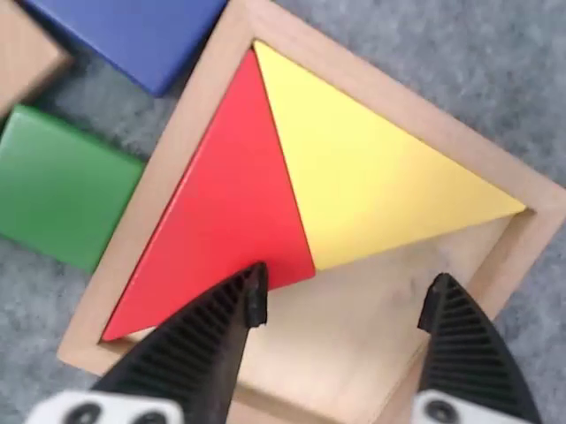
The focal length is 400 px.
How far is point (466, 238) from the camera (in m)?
0.144
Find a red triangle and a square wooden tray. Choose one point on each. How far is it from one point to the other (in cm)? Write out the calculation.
Red triangle: pixel (222, 239), depth ≈ 13.1 cm
Square wooden tray: pixel (179, 150), depth ≈ 12.1 cm
Gap in the image plane ≈ 3.0 cm
Depth gap = 13.1 - 12.1 = 1.0 cm
Distance = √(gap in the image plane² + depth gap²) = √(3.0² + 1.0²) = 3.2 cm
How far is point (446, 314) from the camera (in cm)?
10.2
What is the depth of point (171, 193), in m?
0.124
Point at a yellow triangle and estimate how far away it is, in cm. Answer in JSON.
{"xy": [371, 185], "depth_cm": 12.8}
